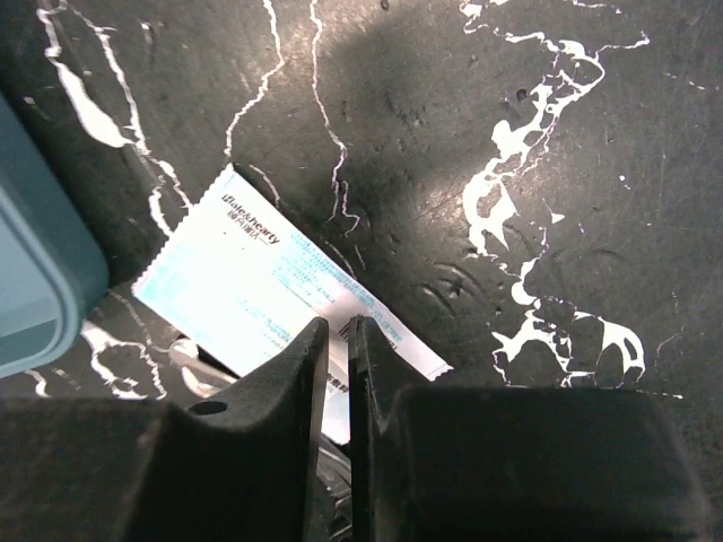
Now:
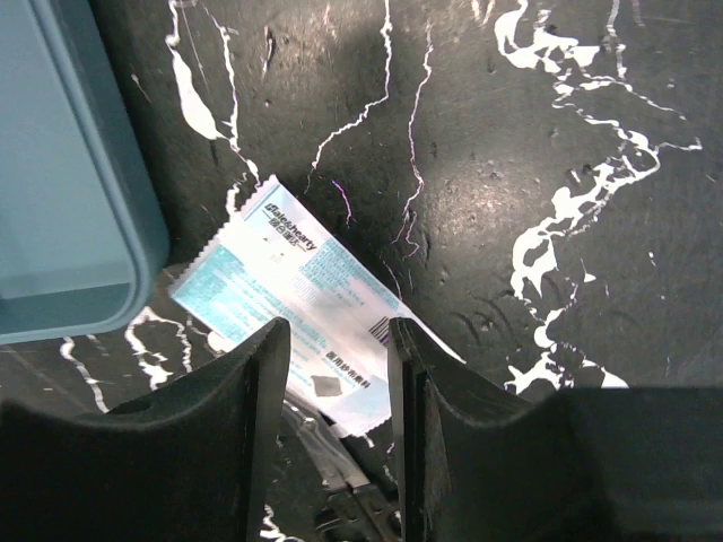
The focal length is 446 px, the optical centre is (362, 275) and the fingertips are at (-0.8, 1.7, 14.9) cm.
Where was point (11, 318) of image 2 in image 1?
out of view
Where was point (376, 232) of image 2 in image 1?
[310, 211]
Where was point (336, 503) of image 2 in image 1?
[344, 509]
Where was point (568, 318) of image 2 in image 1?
[545, 268]
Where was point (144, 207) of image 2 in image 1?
[59, 229]
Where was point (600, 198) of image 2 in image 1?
[546, 124]
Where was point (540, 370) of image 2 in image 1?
[529, 332]
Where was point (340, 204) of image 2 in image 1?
[265, 189]
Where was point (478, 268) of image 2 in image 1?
[429, 229]
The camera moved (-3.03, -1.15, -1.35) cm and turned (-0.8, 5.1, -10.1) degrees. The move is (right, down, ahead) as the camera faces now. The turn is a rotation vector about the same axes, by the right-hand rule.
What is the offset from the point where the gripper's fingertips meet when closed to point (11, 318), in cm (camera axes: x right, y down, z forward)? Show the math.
Same point in image 1: out of view, so can't triangulate
Depth by eye ≈ 15.1 cm
Right of the camera = (x − centre x) × depth / focal length = (11 − 362) × 15.1 / 446 = -11.9 cm
Down from the camera = (y − centre y) × depth / focal length = (318 − 275) × 15.1 / 446 = 1.5 cm
Offset = (right, down, depth) − fingertips = (-11.9, 1.5, 15.1) − (-0.8, 1.7, 14.9) = (-11.1, -0.2, 0.2) cm
Would closing now pinch that exact spot? no
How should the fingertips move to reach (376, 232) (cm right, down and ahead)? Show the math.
Same point in image 1: (310, 211)
Lens distortion: small
Corrected for the turn = (310, 211) rotated by (0.8, -5.1, 10.1) degrees = (282, 192)
Disparity in x = 282 − 376 = -94 px
Pixels from centre = 282 − 362 = -80 px
Depth = (focal length × move right − pixels from centre × move ahead) / disparity = (446 × (-3.03) − (-80) × (-1.35)) / (-94) = (-1351.38 − 108) / (-94) = -1459.38 / (-94) = 15.5 cm
Right of the camera = (x − centre x) × depth / focal length = (376 − 362) × 15.5 / 446 = 0.5 cm
Down from the camera = (y − centre y) × depth / focal length = (232 − 275) × 15.5 / 446 = -1.5 cm
Offset = (right, down, depth) − fingertips = (0.5, -1.5, 15.5) − (-0.8, 1.7, 14.9) = (1.3, -3.2, 0.6) cm
Would closing now pinch that exact spot? no
